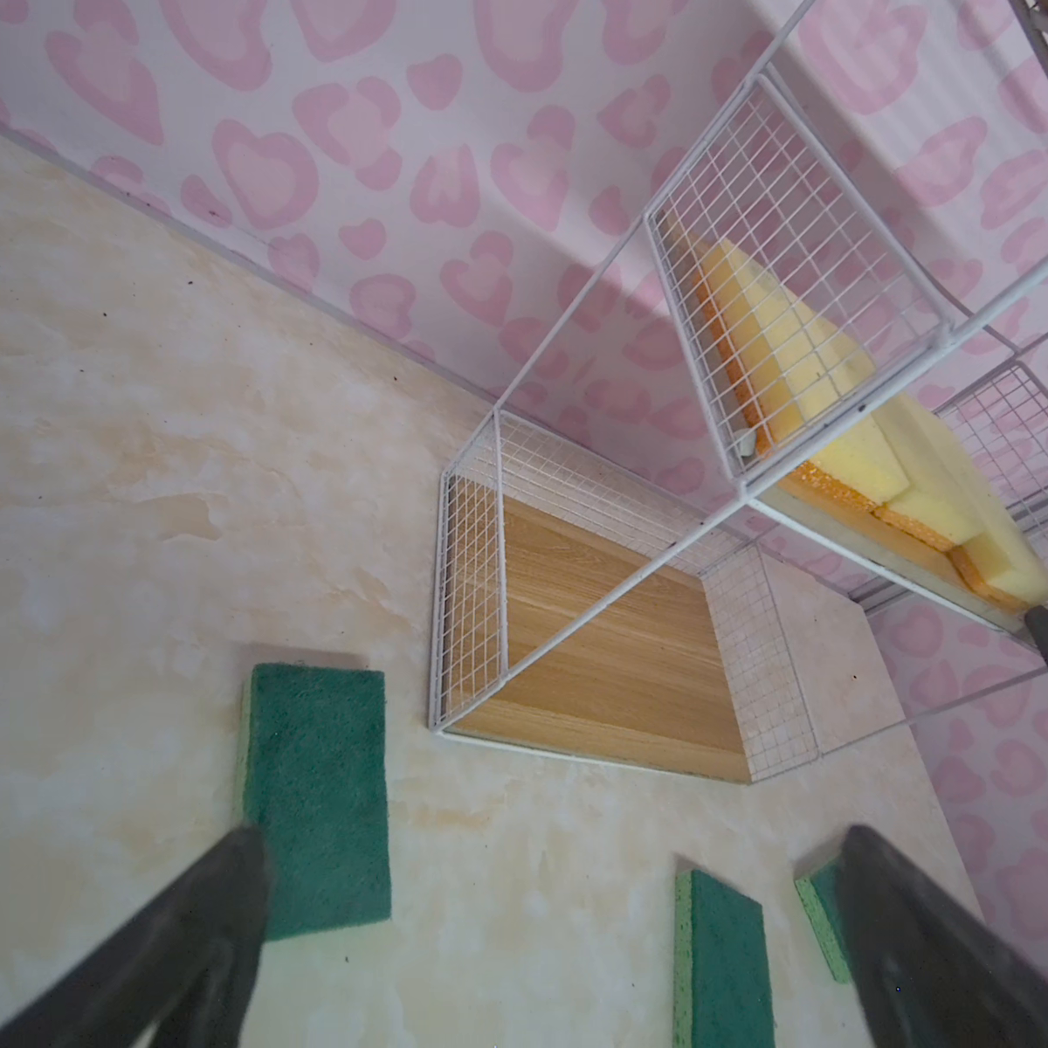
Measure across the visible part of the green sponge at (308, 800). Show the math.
True span ≈ 6.9 cm
Edge pixels: (236, 803), (386, 797)
Apparent span = sqrt((386 - 236)^2 + (803 - 797)^2) = 150 px
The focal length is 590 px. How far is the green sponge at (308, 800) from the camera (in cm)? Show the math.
Distance = focal length * true span / apparent span = 590 * 6.9 / 150 = 27.1 cm
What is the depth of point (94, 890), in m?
0.236
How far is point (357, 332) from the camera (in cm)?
49.8
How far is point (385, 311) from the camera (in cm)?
52.9
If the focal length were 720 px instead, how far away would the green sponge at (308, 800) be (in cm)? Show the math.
Distance = focal length * true span / apparent span = 720 * 6.9 / 150 = 33.1 cm
